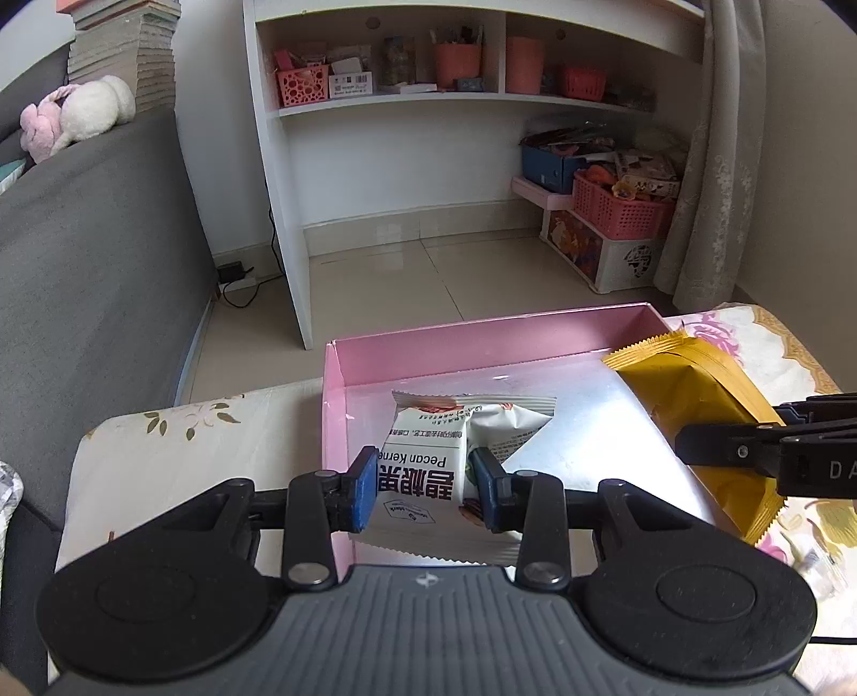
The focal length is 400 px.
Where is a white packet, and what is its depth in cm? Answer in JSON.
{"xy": [421, 515], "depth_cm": 13.4}
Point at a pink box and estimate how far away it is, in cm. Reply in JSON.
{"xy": [385, 361], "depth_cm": 28.0}
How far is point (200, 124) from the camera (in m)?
0.700
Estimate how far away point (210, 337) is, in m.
0.815
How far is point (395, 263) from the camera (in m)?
1.045
